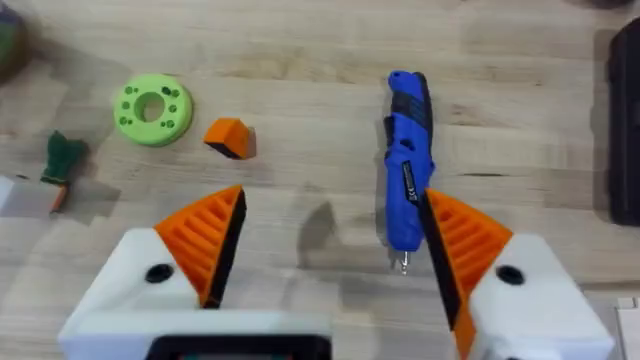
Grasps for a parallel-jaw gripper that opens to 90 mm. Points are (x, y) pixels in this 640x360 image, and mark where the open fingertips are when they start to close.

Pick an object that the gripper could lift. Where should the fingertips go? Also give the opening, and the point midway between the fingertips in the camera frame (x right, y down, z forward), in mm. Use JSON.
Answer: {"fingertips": [[219, 102], [233, 172]], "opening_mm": 82, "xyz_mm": [-108, -42, 403]}

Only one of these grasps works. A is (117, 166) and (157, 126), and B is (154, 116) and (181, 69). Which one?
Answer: B

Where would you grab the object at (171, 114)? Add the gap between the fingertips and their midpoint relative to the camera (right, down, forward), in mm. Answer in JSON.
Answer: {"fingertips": [[157, 110], [182, 77]], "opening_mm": 52, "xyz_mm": [-191, -100, 453]}

